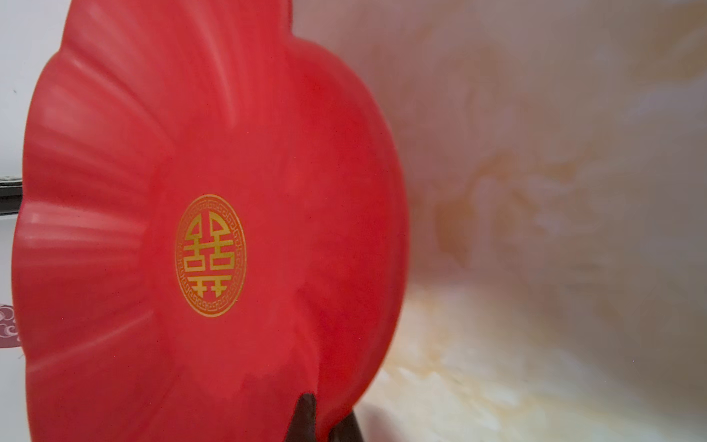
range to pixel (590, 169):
7.8 centimeters.
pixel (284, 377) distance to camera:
14.0 centimeters.
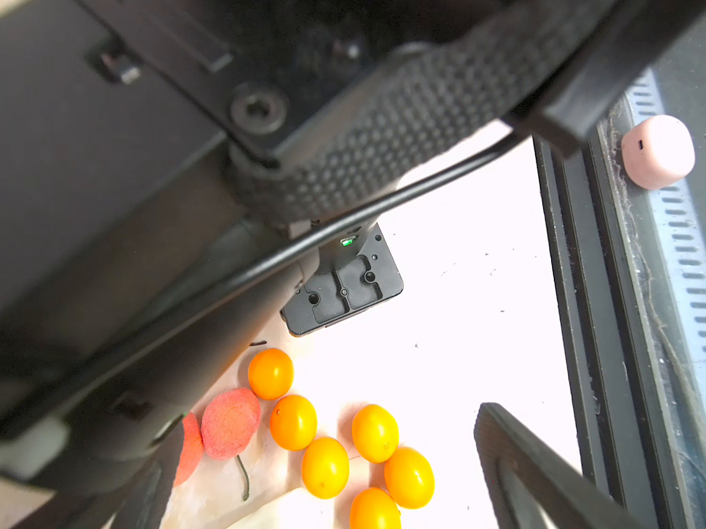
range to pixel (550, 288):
28.1 centimeters.
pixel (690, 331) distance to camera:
27.8 centimeters.
